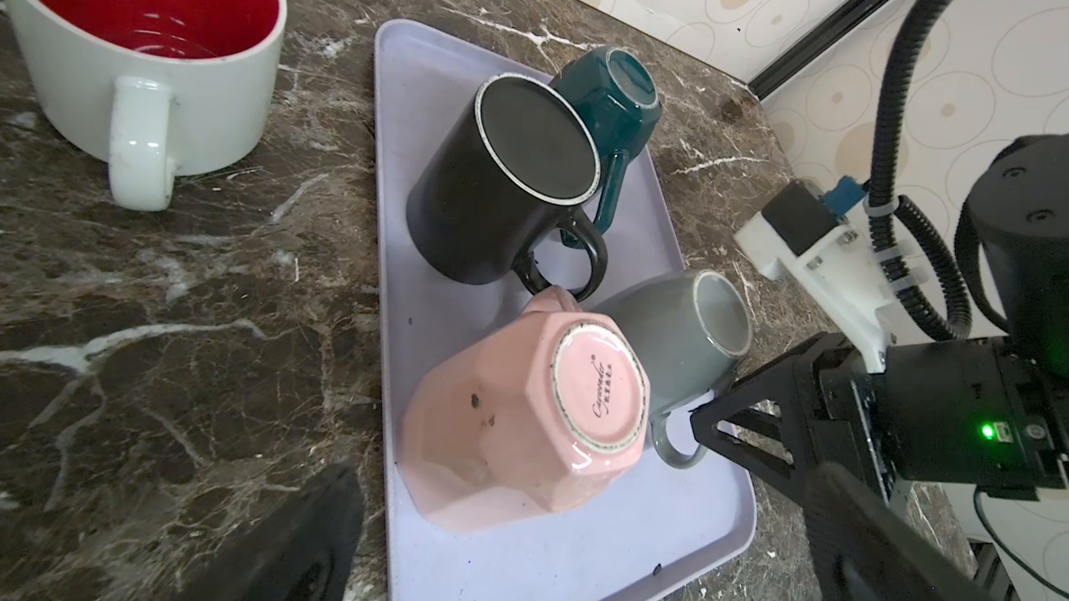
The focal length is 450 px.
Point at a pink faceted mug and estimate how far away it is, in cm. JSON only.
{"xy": [526, 415], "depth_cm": 16.1}
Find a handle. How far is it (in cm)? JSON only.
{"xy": [143, 168], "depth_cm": 16.8}
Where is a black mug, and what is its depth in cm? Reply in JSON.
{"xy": [508, 181], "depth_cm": 21.8}
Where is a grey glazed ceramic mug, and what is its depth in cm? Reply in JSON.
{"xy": [679, 317], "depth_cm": 25.4}
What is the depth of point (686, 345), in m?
0.253
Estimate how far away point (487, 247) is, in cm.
25.3
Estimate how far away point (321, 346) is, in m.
0.227
